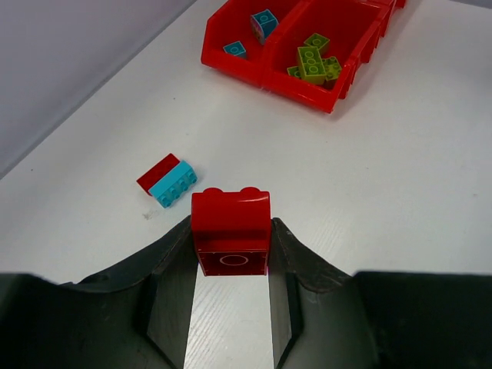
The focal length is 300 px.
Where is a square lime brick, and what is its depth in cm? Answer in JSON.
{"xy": [318, 41], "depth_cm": 49.4}
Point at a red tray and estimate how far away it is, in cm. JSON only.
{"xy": [354, 24], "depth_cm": 47.3}
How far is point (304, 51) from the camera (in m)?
0.463
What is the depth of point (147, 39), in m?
0.605
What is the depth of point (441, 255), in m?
0.342
